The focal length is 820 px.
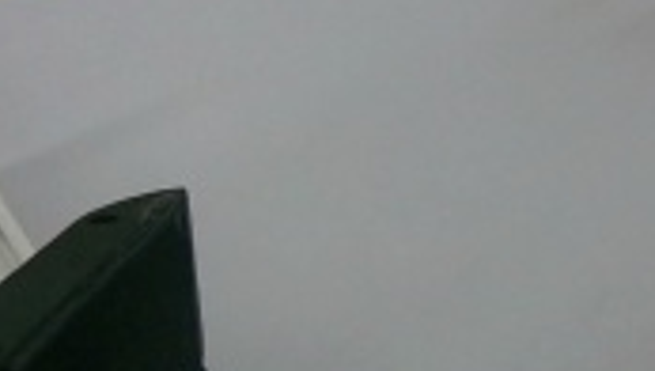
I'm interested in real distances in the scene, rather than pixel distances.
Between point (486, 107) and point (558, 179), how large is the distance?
0.049 meters

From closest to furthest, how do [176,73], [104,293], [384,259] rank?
[104,293] → [384,259] → [176,73]

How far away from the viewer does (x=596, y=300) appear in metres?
0.245

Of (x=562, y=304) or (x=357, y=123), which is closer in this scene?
(x=562, y=304)

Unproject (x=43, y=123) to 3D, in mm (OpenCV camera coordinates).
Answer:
(-106, -24, 335)

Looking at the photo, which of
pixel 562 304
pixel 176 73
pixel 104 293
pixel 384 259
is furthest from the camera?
pixel 176 73

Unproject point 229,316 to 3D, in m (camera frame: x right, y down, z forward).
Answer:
(-0.028, 0.039, 0.256)

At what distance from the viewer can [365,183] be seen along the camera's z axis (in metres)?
0.293

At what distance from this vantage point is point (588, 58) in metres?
0.338

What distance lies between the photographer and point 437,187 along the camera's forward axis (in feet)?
0.947

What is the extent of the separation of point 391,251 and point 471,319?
3.8 centimetres

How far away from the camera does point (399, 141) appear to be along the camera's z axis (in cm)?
30.9

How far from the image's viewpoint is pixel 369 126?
1.040ft

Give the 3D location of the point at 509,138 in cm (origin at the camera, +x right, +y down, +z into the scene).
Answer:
(6.9, -1.8, 30.5)

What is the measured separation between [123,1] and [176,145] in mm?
116

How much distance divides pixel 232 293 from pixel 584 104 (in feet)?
0.510

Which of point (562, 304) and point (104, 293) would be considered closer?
point (104, 293)

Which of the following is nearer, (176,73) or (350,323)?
(350,323)

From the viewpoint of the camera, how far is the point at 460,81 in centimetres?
33.4

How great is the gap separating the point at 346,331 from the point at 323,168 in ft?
0.244

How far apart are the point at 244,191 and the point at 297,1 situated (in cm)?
12.7

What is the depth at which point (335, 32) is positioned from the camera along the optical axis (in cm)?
36.8

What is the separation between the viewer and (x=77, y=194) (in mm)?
303
